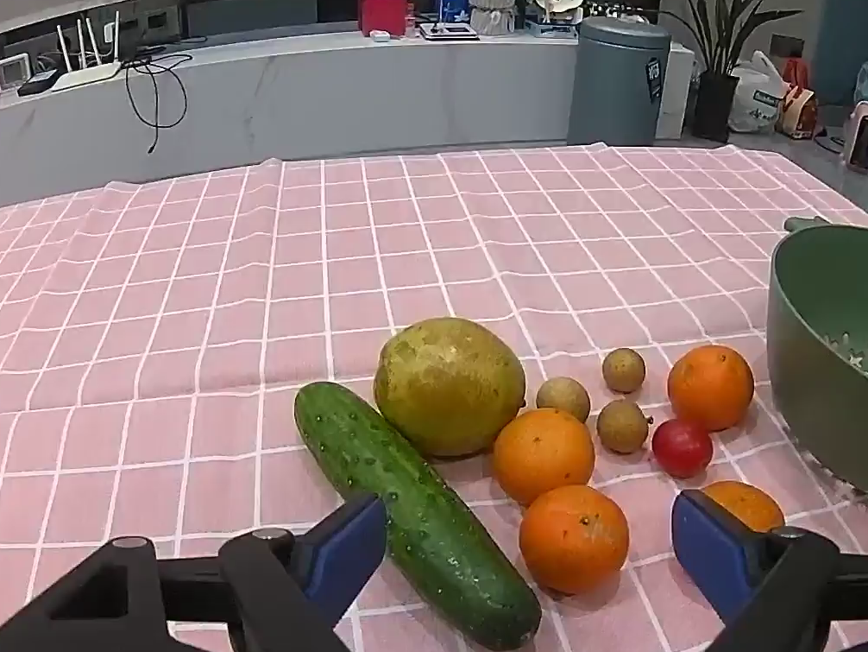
Operator: How broad is the shiny red cherry tomato seen at (682, 447), in m? Format: JSON
Robot: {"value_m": 0.031}
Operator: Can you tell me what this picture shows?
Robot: A gripper reaches over a table with a pink and white checkered cloth, where a cucumber, a large yellow-green fruit, several orange fruits, some small brown fruits and a small red one lie near a green container.
Operator: is the big yellow-green pomelo-looking fruit seen at (450, 386) over 0.12 m wide
Format: JSON
Robot: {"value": false}
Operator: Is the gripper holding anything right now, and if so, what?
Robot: No, it isn't holding anything.
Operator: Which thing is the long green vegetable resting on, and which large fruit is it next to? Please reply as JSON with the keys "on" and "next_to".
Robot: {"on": "pink checkered tablecloth", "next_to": "large yellow-green fruit"}
